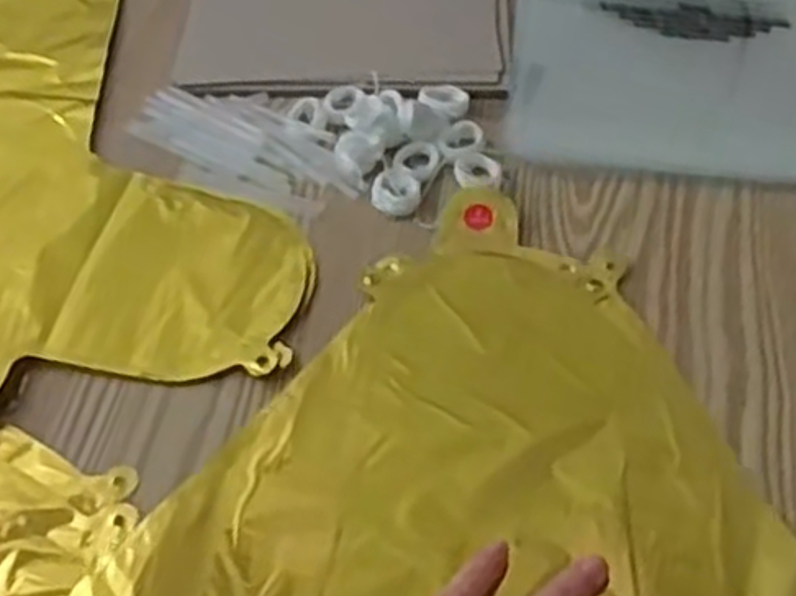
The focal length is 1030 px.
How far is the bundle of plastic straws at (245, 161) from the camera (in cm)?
56.7
